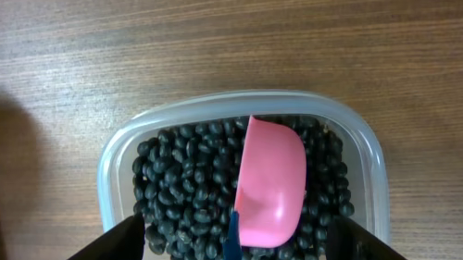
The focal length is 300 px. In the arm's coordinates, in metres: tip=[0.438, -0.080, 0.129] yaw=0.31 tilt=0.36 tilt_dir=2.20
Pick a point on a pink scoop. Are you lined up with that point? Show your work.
Pink scoop: at (271, 185)
Going straight down, the gripper lands at: (253, 182)
Gap right in the picture ≈ 0.009 m
Gap up in the picture ≈ -0.002 m
Picture right, in the arm's axes = (cos(yaw), sin(yaw)) = (cos(0.31), sin(0.31)) = (0.952, 0.305)
Picture up, in the arm's axes = (-sin(yaw), cos(yaw)) = (-0.305, 0.952)
Move = gap right × picture right + gap up × picture up = 0.009 × (0.952, 0.305) + (-0.002) × (-0.305, 0.952) = (0.009, 0.001) m
Target = tip + move = (0.438, -0.080) + (0.009, 0.001) = (0.447, -0.079) m
Length of the move = √(0.009² + 0.001²) = 0.009 m
Lined up (within 0.02 m)? 0.009 < 0.02, so yes
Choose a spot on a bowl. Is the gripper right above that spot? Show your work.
Bowl: at (226, 105)
Going straight down, the gripper lands at: (253, 182)
Gap right in the picture ≈ -0.017 m
Gap up in the picture ≈ 0.039 m
Picture right, in the arm's axes = (cos(yaw), sin(yaw)) = (cos(0.31), sin(0.31)) = (0.952, 0.305)
Picture up, in the arm's axes = (-sin(yaw), cos(yaw)) = (-0.305, 0.952)
Move = gap right × picture right + gap up × picture up = -0.017 × (0.952, 0.305) + 0.039 × (-0.305, 0.952) = (-0.028, 0.032) m
Target = tip + move = (0.438, -0.080) + (-0.028, 0.032) = (0.410, -0.048) m
Length of the move = √((-0.028)² + 0.032²) = 0.043 m
Lined up (within 0.02 m)? 0.043 ≥ 0.02, so no
